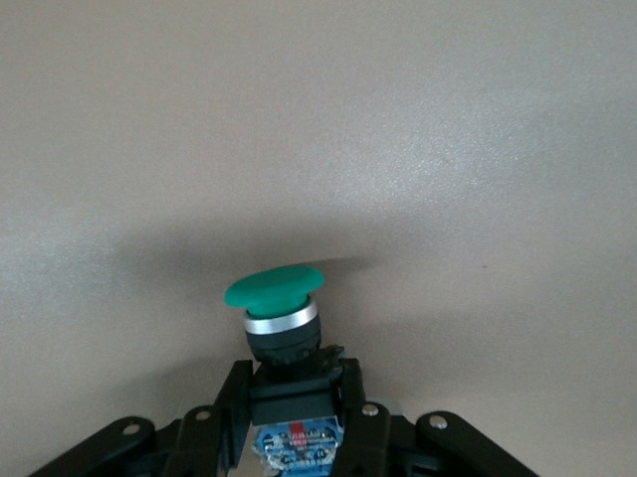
What's the distance from my viewpoint to pixel 61,370?

6.9 in.

Depth of pixel 45,354 from the viewer?

6.9 in.

How far into the scene is pixel 235,171, counting from the camera?

6.5 in.

How far away does pixel 525,429 sit from the point where this was shot?

6.6 in.

What's the camera depth reading for pixel 237,155?

6.5 in.

Please estimate how far pixel 235,171 lies from pixel 237,155.

0.3 in.

Please estimate how far pixel 61,370 lies from pixel 517,314.

8.1 in.

How far from the camera would you say pixel 517,314 is?

6.4 in.

